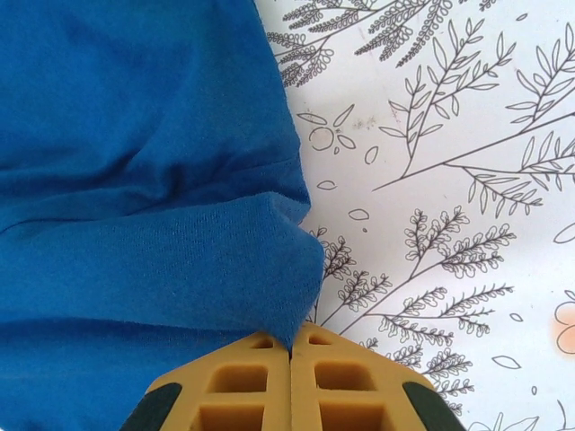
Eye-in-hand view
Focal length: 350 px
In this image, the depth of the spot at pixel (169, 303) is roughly 11.2 cm.
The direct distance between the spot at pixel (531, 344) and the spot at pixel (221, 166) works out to 12.6 cm.
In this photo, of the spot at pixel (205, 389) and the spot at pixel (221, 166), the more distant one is the spot at pixel (221, 166).
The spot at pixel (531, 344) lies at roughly 12.5 cm from the camera.
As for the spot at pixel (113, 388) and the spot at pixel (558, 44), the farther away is the spot at pixel (113, 388).
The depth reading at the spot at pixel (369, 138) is 11.8 cm.
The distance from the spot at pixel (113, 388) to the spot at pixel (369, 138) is 13.7 cm.
